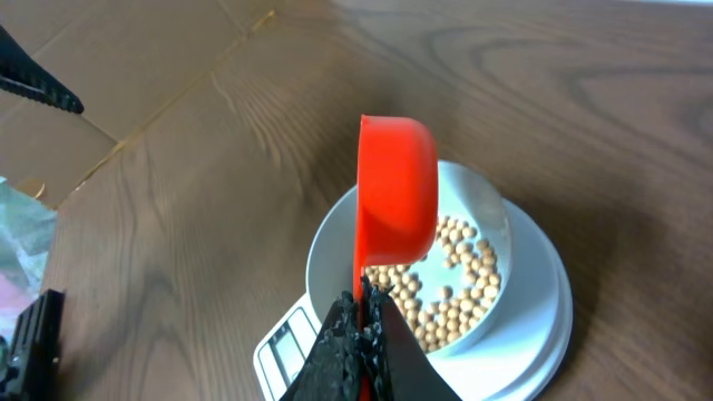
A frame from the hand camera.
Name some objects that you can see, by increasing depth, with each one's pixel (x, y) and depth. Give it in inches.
white kitchen scale: [526, 344]; 7.2 in
white bowl: [464, 193]; 8.6 in
black plastic part: [27, 374]; 16.6 in
clear plastic bag: [26, 225]; 32.0 in

